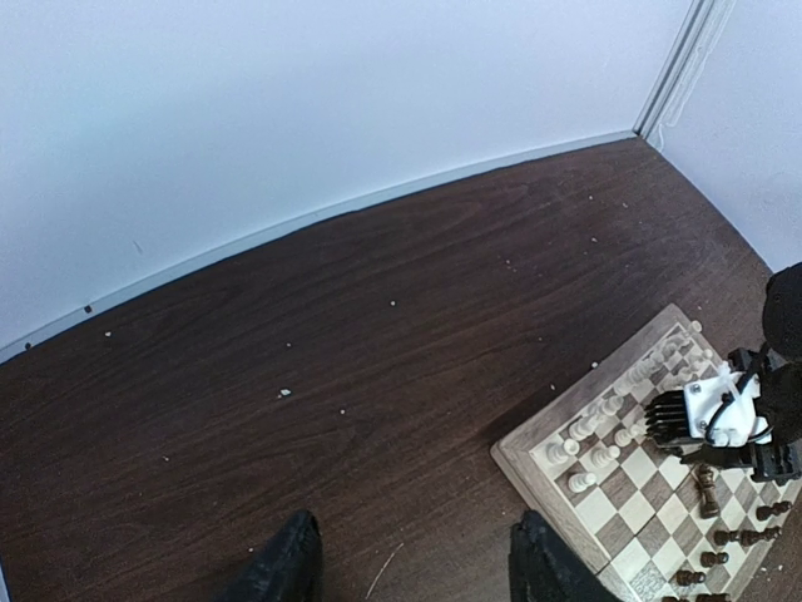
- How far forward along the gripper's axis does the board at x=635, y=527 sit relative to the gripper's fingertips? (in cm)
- Approximately 13.4 cm.
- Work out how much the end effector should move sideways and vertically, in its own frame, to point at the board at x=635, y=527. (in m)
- It's 0.190 m to the right and 0.204 m down in the gripper's frame.
